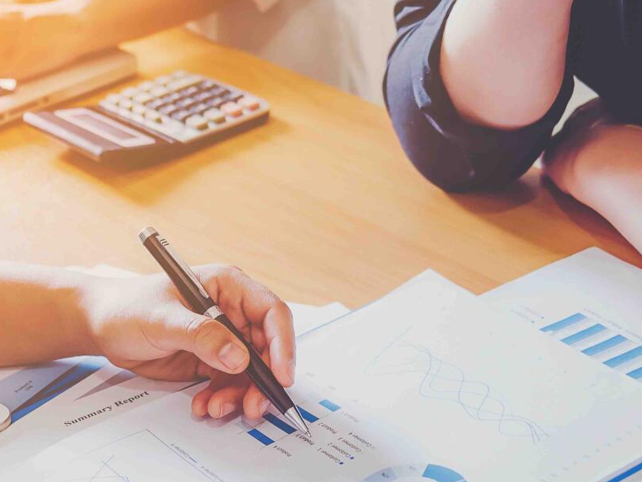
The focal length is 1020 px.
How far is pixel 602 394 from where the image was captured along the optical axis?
2.28 ft

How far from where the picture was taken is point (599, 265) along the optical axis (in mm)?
856

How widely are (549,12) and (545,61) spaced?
0.15 feet

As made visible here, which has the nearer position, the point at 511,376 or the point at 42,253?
the point at 511,376

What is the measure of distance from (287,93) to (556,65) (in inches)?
15.3

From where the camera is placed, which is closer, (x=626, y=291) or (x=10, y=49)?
(x=626, y=291)

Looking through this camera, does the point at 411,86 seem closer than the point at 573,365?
No

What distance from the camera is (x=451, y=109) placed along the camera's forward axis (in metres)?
0.92

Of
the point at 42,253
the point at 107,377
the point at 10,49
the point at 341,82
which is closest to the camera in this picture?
the point at 107,377

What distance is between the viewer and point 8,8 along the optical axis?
1220 millimetres

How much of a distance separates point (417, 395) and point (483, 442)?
6 cm

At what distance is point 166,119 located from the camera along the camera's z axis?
1.07m

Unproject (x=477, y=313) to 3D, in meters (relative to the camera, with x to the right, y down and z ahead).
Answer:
(0.11, 0.05, 0.78)

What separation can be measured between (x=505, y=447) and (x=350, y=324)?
0.55 feet

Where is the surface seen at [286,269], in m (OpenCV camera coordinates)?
(-0.03, 0.02, 0.86)

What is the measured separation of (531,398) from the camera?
0.69m

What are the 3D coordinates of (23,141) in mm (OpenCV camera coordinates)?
(-330, -110, 1093)

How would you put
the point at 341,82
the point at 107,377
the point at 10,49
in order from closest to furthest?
the point at 107,377, the point at 10,49, the point at 341,82

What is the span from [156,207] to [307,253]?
17 centimetres

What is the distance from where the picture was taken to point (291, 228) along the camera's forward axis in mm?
924

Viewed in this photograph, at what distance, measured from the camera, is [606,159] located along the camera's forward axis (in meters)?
0.90

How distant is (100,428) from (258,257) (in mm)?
252

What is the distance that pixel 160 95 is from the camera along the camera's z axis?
3.68ft
